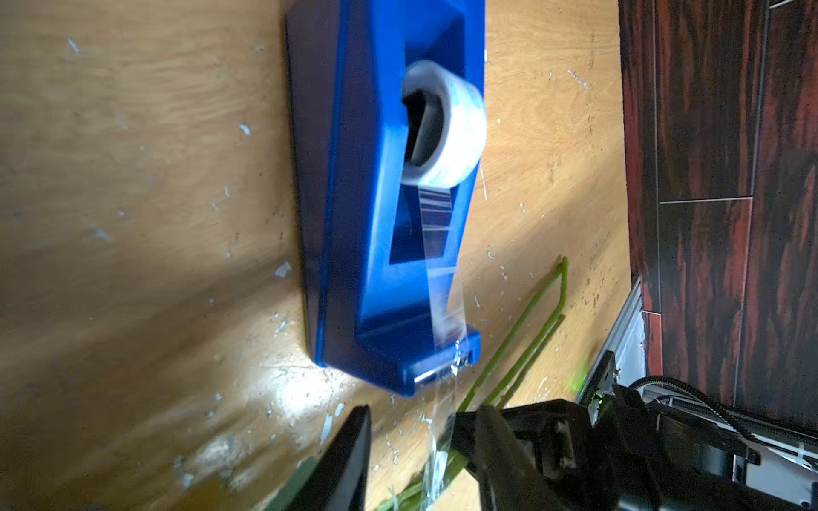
The Euclidean distance from the gripper fingertips to the tape near x=444, y=101 is 9.8 cm.
Lining my fingers up with the blue dispenser near x=353, y=41 takes a sideways move of 2.0 cm to the left.
Only counting the approach direction, the blue dispenser near x=353, y=41 is forward of the fingertip plane by 4.6 cm.
